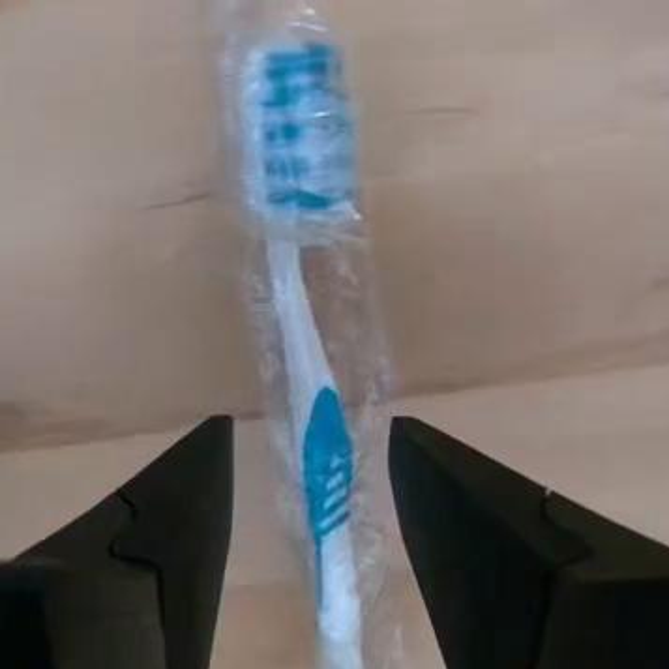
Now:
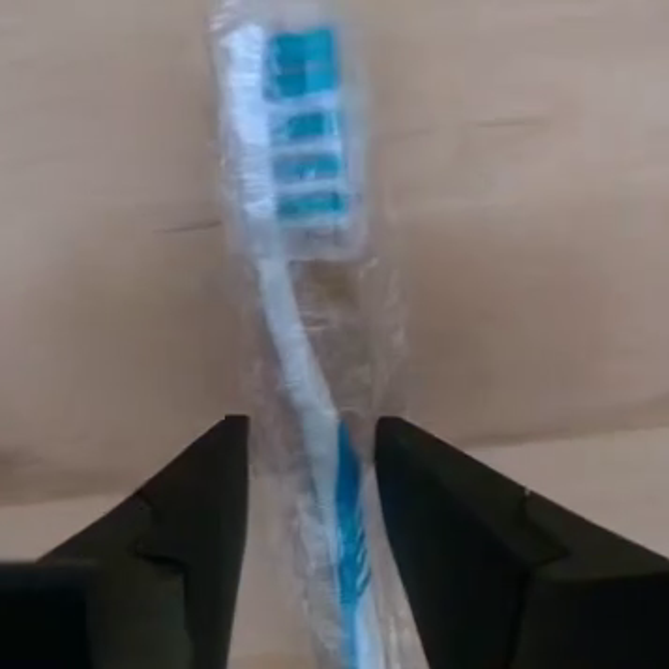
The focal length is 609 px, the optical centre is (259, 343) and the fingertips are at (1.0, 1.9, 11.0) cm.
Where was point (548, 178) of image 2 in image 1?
[476, 157]
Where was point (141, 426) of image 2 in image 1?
[141, 379]
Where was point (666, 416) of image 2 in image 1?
[586, 366]
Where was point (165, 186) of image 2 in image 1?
[158, 170]
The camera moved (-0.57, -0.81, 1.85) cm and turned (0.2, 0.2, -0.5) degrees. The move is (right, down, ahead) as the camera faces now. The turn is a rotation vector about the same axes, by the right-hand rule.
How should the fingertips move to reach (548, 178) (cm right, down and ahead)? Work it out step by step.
In image 1: (476, 157)
Lens distortion: small
With the camera's turn undone = (476, 157) rotated by (-0.2, -0.2, 0.5) degrees = (475, 161)
Parallax in x = 475 - 548 = -73 px
Pixels from centre = 475 - 259 = 216 px
Depth = (focal length · move right - pixels from centre · move ahead) / parallax = (609 · (-0.57) - 216 · 1.85) / (-73) = (-347.13 - 399.6) / (-73) = -746.73 / (-73) = 10.2 cm
Right of the camera = (x - centre x) · depth / focal length = (548 - 259) · 10.2 / 609 = 4.8 cm
Down from the camera = (y - centre y) · depth / focal length = (178 - 343) · 10.2 / 609 = -2.8 cm
From the fingertips = (right, down, depth) - fingertips = (4.8, -2.8, 10.2) - (1.0, 1.9, 11.0) = (3.8, -4.7, -0.8) cm
Between the fingers? no
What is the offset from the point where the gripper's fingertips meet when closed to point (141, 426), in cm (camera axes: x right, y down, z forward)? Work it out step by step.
In image 1: (141, 379)
Lens distortion: small
With the camera's turn undone = (141, 379) rotated by (-0.2, -0.2, 0.5) degrees = (138, 380)
Parallax in y = 380 - 426 = -46 px
Pixels from centre = 380 - 343 = 37 px
Depth = (focal length · move down - pixels from centre · move ahead) / parallax = (609 · (-0.81) - 37 · 1.85) / (-46) = (-493.29 - 68.45) / (-46) = -561.74 / (-46) = 12.2 cm
Right of the camera = (x - centre x) · depth / focal length = (141 - 259) · 12.2 / 609 = -2.4 cm
Down from the camera = (y - centre y) · depth / focal length = (426 - 343) · 12.2 / 609 = 1.7 cm
From the fingertips = (right, down, depth) - fingertips = (-2.4, 1.7, 12.2) - (1.0, 1.9, 11.0) = (-3.4, -0.2, 1.2) cm
Between the fingers? maybe
